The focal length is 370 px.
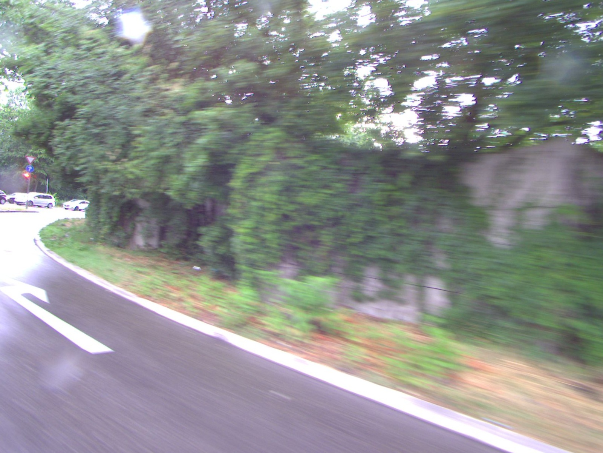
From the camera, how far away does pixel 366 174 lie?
7778mm

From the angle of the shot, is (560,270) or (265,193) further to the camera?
(265,193)

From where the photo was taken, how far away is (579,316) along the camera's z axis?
5739 millimetres

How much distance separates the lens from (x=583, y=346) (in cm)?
556

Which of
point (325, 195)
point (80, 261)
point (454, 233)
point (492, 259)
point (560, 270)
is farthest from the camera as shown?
point (80, 261)

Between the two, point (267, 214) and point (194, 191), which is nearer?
point (267, 214)

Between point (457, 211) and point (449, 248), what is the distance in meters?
0.78

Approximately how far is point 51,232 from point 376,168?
16.9m

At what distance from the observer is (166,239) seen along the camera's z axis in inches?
572

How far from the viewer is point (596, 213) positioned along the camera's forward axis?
6.06m

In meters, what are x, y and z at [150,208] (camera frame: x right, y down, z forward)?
(-4.66, -0.52, 11.21)

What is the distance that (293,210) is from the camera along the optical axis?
720 centimetres

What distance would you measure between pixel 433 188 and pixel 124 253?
10.5m

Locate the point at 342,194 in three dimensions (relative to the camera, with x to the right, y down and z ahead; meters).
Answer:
(0.81, -0.63, 7.56)

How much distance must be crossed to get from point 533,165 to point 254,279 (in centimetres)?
508

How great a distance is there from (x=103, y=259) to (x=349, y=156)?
7500 mm

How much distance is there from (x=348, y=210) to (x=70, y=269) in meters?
7.34

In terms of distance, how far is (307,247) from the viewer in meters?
7.55

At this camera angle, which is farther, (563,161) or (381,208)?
(381,208)

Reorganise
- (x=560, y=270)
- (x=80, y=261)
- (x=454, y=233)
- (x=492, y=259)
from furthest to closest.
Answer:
(x=80, y=261) → (x=454, y=233) → (x=492, y=259) → (x=560, y=270)

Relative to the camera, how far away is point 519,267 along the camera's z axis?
5.73 meters

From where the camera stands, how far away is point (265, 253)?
7.07 m

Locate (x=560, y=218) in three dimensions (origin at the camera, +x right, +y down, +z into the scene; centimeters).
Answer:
(371, -11, 559)
